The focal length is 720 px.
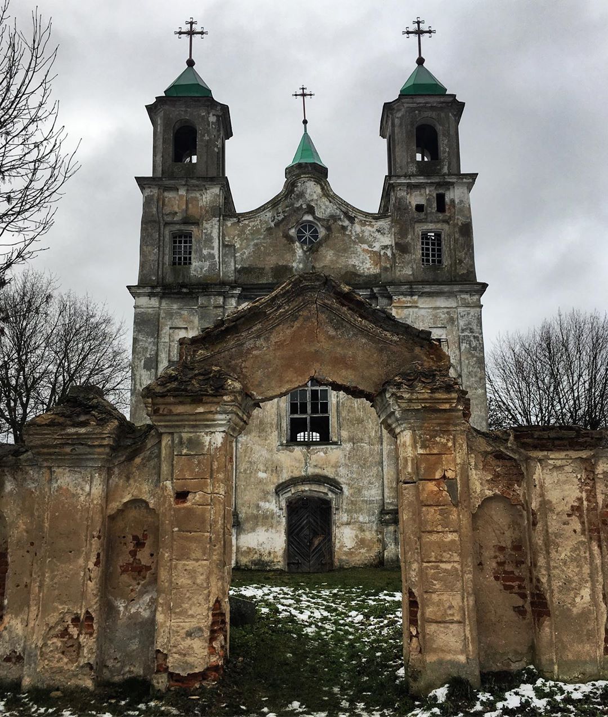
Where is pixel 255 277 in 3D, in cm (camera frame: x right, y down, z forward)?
(-152, -255, 2267)

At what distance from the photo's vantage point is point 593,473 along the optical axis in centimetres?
812

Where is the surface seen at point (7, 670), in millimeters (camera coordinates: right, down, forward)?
(-3233, 3398, 7844)

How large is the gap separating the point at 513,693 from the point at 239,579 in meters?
11.1

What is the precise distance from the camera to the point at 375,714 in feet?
24.4

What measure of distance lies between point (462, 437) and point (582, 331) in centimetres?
2066

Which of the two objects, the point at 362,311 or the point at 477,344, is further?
the point at 477,344

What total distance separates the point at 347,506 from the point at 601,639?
13.0 m

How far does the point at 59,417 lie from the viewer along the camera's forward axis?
8188 mm

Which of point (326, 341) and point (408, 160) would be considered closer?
point (326, 341)

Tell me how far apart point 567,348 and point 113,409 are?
22.0m

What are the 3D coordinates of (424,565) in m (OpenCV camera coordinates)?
(1.32, 2.26, 7.88)

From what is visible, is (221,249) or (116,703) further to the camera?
(221,249)

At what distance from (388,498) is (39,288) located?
1502 centimetres

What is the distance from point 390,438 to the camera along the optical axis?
68.8 feet

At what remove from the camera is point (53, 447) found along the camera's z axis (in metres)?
8.10

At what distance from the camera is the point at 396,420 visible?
8.38m

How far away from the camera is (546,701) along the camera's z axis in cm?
725

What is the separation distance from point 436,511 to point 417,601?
3.26 ft

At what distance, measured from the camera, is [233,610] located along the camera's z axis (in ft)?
35.7

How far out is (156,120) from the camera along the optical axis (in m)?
24.7
